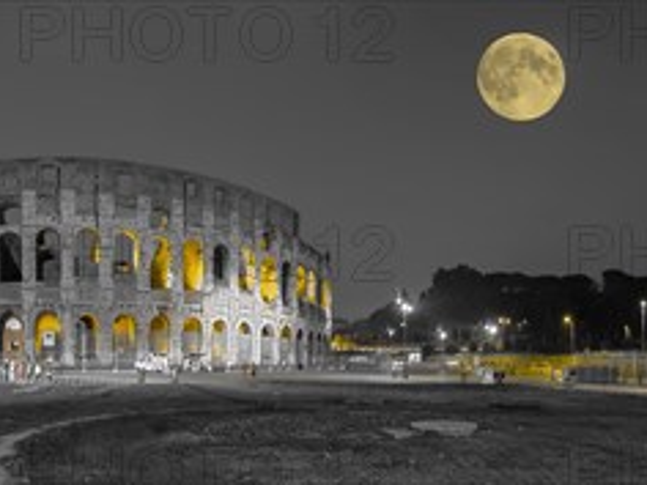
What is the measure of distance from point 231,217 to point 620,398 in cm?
3752

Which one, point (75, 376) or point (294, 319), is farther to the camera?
point (294, 319)

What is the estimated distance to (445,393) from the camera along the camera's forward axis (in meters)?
32.3

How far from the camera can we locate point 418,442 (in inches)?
620

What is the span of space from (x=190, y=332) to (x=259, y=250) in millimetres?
8503

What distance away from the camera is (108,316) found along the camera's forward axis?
5491cm

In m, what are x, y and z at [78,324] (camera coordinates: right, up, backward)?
(-14.15, -4.74, -54.85)

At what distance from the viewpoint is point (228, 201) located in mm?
63495

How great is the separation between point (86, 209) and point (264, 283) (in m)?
19.1

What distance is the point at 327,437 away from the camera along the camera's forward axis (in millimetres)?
16827

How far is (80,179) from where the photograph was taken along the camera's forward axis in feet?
181

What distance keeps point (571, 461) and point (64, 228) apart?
4429cm

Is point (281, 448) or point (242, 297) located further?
point (242, 297)

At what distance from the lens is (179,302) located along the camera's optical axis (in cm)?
5743

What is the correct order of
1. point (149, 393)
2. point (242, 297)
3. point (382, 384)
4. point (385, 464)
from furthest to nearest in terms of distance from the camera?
point (242, 297)
point (382, 384)
point (149, 393)
point (385, 464)

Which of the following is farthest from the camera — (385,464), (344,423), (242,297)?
(242,297)

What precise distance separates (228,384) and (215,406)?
40.7 feet

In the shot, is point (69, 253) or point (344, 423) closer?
point (344, 423)

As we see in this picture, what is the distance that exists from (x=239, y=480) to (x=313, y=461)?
2.02 m

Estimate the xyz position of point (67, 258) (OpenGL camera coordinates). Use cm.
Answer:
(-1453, -93, -5390)

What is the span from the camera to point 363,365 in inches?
2641

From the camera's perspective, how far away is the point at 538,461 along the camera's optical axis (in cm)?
1388

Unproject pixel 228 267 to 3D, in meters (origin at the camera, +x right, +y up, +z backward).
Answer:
(-6.27, -1.63, -63.12)
